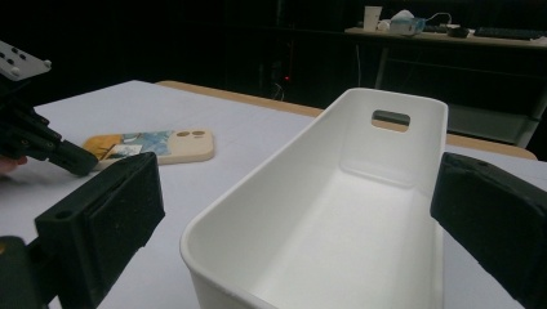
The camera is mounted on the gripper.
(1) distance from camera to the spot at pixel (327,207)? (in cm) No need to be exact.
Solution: 28 cm
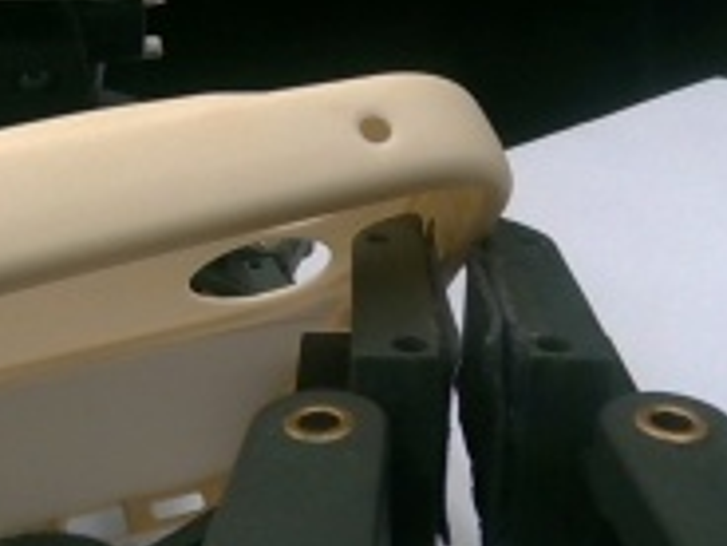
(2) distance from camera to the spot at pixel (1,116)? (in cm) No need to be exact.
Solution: 19 cm
